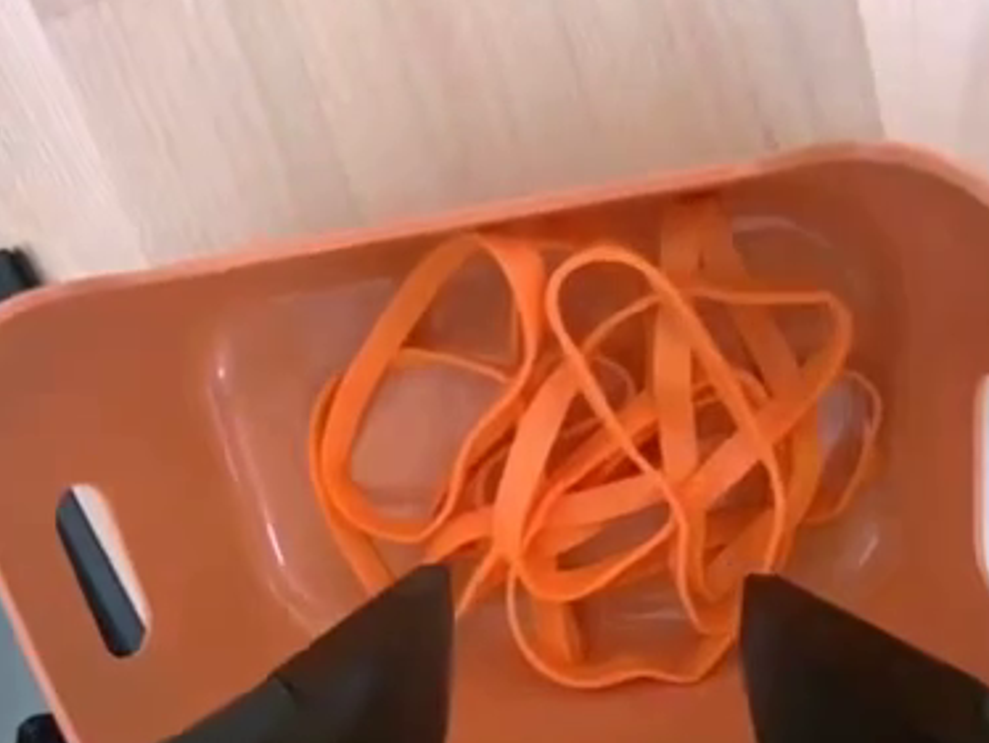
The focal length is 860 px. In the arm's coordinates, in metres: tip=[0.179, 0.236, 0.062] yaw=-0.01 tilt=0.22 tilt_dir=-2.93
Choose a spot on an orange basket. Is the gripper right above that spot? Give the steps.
Orange basket: at (945, 215)
Going straight down, the gripper lands at: (642, 457)
Gap right in the image ≈ 0.037 m
Gap up in the image ≈ 0.046 m
Image right, in the arm's axes = (cos(yaw), sin(yaw)) = (cos(-0.01), sin(-0.01)) = (1.000, -0.010)
Image up, in the arm's axes = (-sin(yaw), cos(yaw)) = (0.010, 1.000)
Move = gap right · image right + gap up · image up = 0.037 · (1.000, -0.010) + 0.046 · (0.010, 1.000) = (0.037, 0.046) m
Target = tip + move = (0.179, 0.236) + (0.037, 0.046) = (0.216, 0.282) m
Length of the move = √(0.037² + 0.046²) = 0.059 m
Lined up (within 0.02 m)? 0.059 ≥ 0.02, so no
